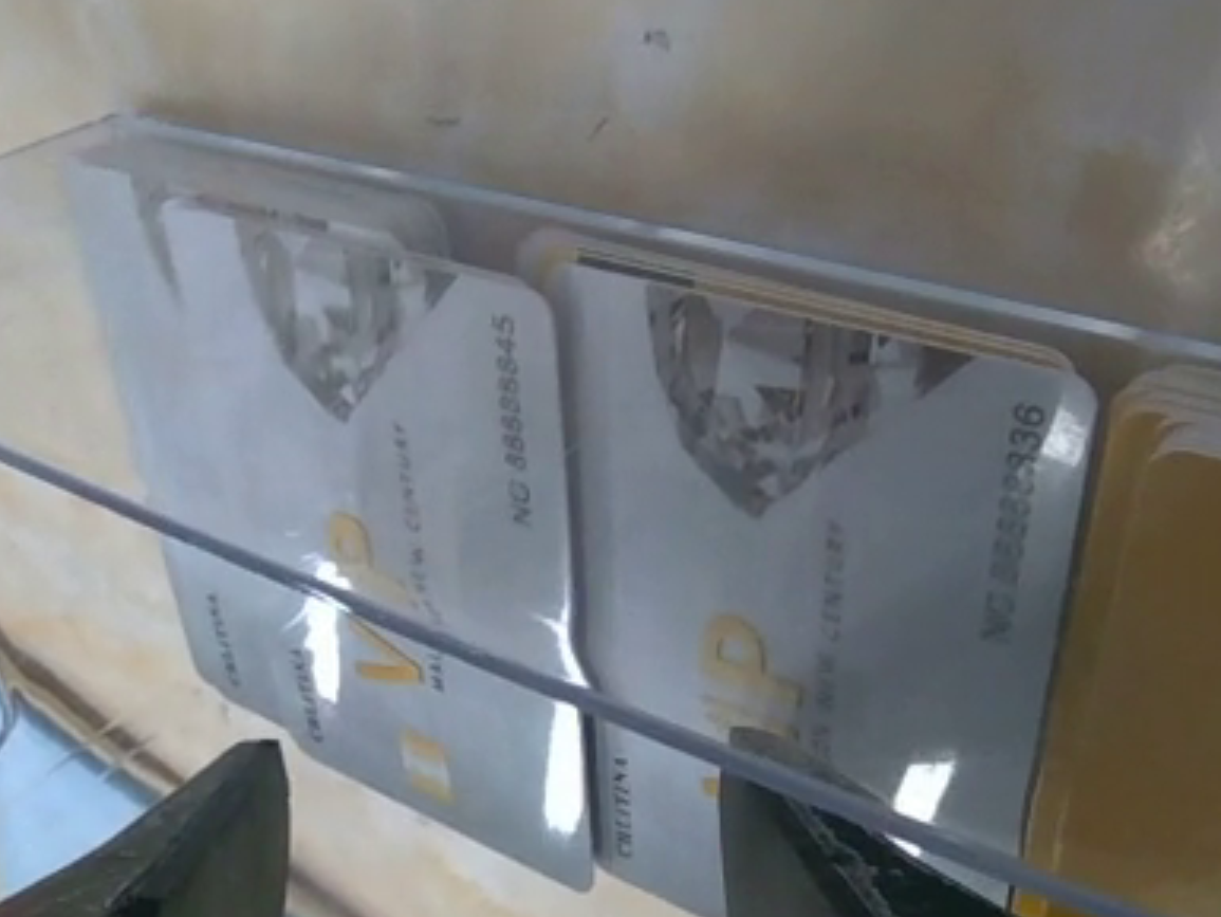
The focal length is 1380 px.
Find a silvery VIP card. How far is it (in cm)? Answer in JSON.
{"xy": [822, 468], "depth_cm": 12.8}
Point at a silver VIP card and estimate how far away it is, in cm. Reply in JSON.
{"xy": [337, 366], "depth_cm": 15.5}
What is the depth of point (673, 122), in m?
0.130
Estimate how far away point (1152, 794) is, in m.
0.121
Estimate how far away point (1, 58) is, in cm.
18.7
